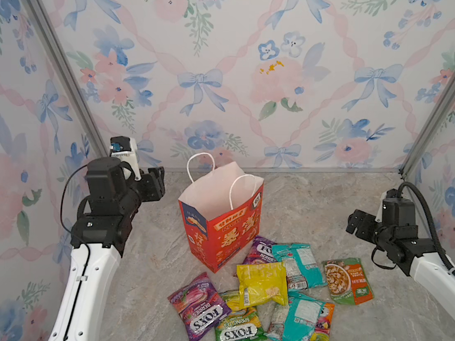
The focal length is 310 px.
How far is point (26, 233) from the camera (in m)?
0.780
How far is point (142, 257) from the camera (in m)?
0.988
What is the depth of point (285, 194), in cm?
115.7
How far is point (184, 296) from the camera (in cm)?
87.6
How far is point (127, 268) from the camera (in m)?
0.960
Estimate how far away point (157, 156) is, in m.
1.225
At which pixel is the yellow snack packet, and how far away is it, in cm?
(259, 283), 87.6 cm
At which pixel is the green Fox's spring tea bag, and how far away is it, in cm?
(240, 328), 82.3 cm
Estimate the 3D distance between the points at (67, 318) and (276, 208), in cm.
80.2
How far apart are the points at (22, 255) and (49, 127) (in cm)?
37.0
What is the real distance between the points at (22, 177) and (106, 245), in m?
0.439
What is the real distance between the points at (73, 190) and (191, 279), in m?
0.490
